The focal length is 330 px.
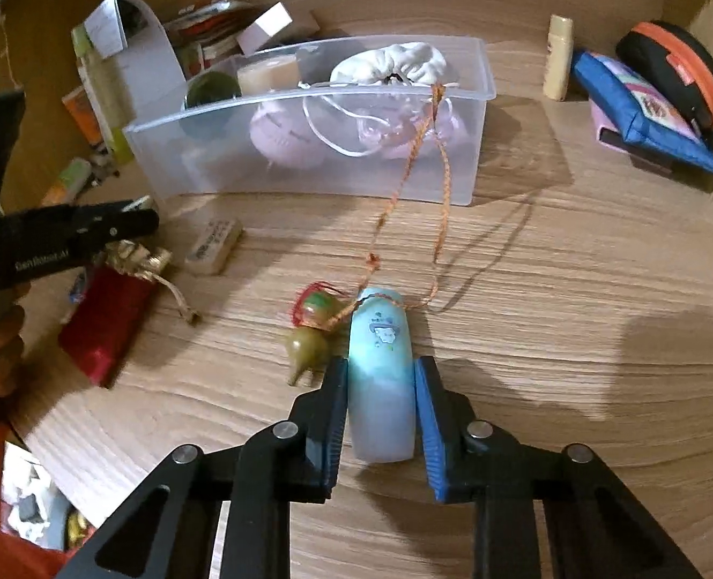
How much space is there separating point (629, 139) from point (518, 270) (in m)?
0.156

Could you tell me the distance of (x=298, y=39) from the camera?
304 mm

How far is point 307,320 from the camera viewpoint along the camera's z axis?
13.4 cm

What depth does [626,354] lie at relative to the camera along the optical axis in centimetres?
11.2

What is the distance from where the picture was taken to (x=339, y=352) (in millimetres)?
138

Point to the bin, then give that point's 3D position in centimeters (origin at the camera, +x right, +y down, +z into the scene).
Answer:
(297, 144), at (-3.5, -8.3, 17.7)

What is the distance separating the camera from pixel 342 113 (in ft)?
0.495

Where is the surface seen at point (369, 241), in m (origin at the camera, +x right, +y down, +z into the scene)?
(0.007, -0.026, 0.176)

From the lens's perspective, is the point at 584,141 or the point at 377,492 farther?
the point at 584,141

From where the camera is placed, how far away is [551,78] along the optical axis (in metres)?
0.255

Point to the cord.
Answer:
[445, 189]

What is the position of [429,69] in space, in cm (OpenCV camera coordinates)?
(4.3, -13.7, 16.9)

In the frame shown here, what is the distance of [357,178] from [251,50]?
25.4 centimetres

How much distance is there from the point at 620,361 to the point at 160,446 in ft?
0.701

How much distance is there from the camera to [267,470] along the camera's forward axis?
0.204ft

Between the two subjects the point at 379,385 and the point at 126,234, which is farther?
the point at 126,234

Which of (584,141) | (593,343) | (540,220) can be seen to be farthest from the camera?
(584,141)

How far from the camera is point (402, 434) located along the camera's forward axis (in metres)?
0.100

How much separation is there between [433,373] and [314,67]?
29.9 cm

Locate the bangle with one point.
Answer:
(318, 310)

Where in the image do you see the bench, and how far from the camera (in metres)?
[544, 305], 0.136 metres
